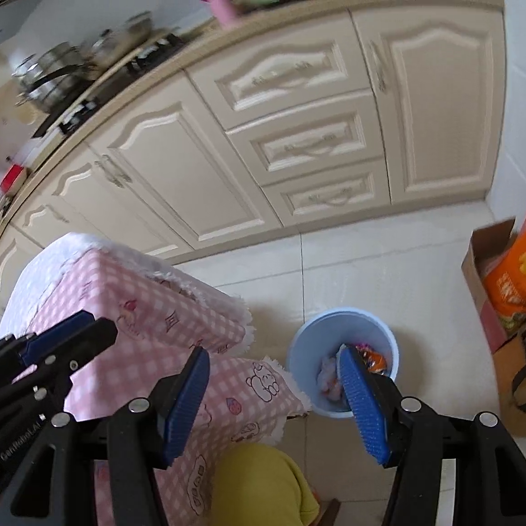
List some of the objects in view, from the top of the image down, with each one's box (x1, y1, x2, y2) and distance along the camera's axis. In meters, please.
- beige kitchen cabinet: [188, 12, 370, 129]; 0.521 m
- black gas stove: [58, 34, 186, 137]; 0.655 m
- beige kitchen cabinet: [88, 73, 281, 249]; 0.712 m
- beige kitchen cabinet: [228, 89, 383, 186]; 0.696 m
- beige kitchen cabinet: [12, 144, 191, 258]; 0.839 m
- beige kitchen cabinet: [264, 158, 391, 226]; 0.875 m
- blue plastic bucket: [286, 308, 399, 418]; 0.697 m

